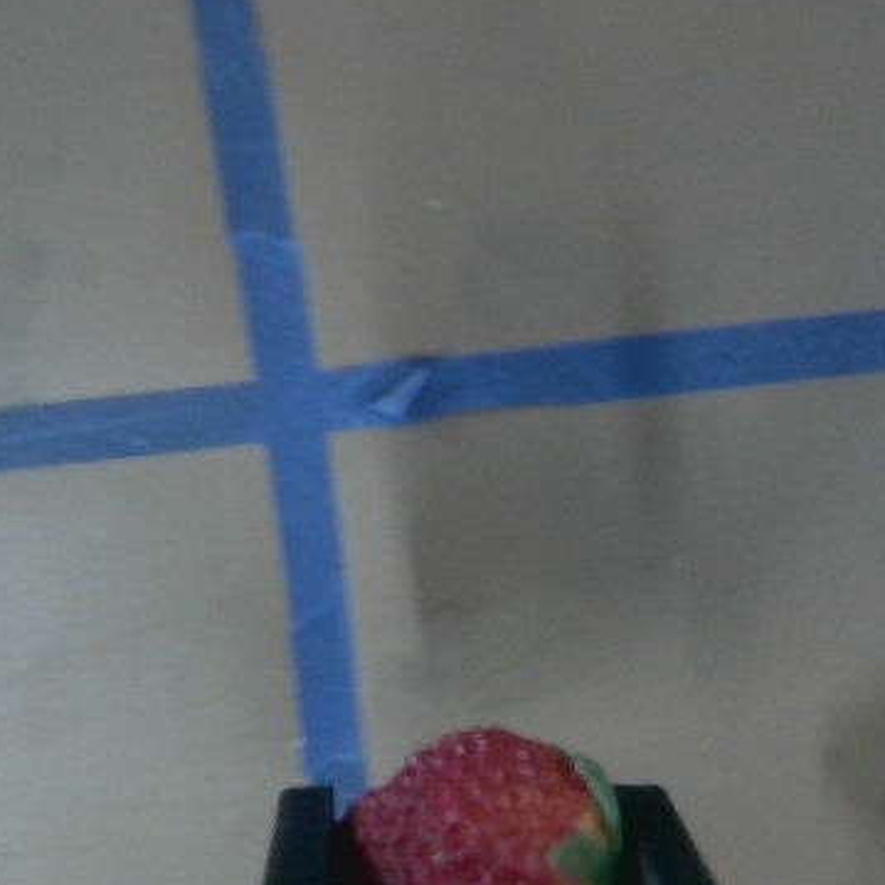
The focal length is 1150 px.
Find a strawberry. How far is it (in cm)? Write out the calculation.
Position in the image: (477, 861)
Edge pixels: (338, 870), (615, 870)
Span in pixels = 615 - 338 = 277 px
True span ≈ 3.3 cm
Distance from the camera = focal length × true span / span in pixels = 1150 × 3.3 / 277 = 13.7 cm
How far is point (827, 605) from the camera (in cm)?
19.2
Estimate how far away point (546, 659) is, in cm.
19.2
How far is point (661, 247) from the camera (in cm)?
17.6
